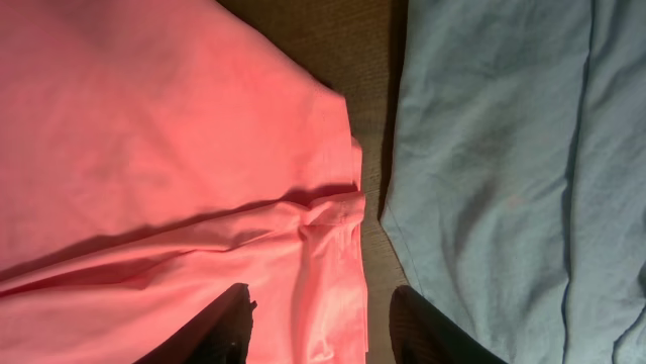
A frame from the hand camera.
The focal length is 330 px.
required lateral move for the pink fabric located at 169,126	Left.
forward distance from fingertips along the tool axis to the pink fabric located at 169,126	125 mm.
